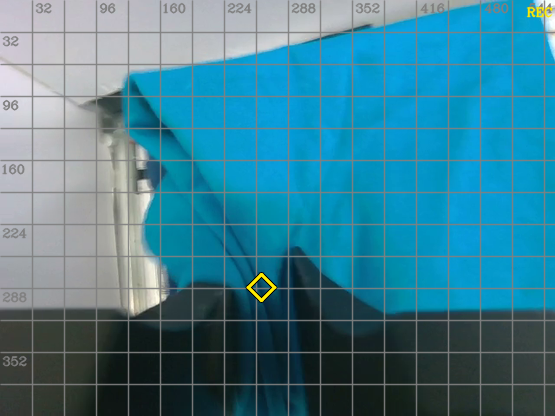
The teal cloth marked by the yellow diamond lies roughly 0.031 m from the fingertips.
